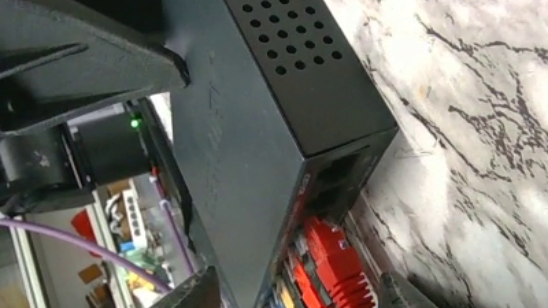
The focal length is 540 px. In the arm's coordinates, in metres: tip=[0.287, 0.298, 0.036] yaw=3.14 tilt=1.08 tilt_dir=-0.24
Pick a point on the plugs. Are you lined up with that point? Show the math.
Plugs: pixel (336, 263)
Spot straight below the gripper: (326, 271)
Offset right in the picture ≈ 0.002 m
Offset up in the picture ≈ 0.004 m
Picture right, in the arm's axes = (cos(yaw), sin(yaw)) = (cos(3.14), sin(3.14)) = (-1.000, 0.002)
Picture up, in the arm's axes = (-sin(yaw), cos(yaw)) = (-0.002, -1.000)
Move = offset right × picture right + offset up × picture up = 0.002 × (-1.000, 0.002) + 0.004 × (-0.002, -1.000) = (-0.002, -0.004) m
New position = tip + move = (0.287, 0.298) + (-0.002, -0.004) = (0.285, 0.294) m
Distance to move = √((-0.002)² + (-0.004)²) = 0.004 m
Lined up (within 0.02 m)? 0.004 < 0.02, so yes
